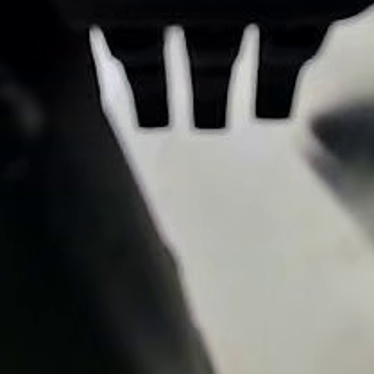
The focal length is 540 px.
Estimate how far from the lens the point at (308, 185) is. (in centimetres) I'd say 18.0 cm.
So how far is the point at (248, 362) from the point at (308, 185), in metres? Close to 0.063 m.
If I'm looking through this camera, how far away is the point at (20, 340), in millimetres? It's 76 mm away.
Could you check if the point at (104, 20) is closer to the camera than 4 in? Yes
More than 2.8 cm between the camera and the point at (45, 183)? Yes
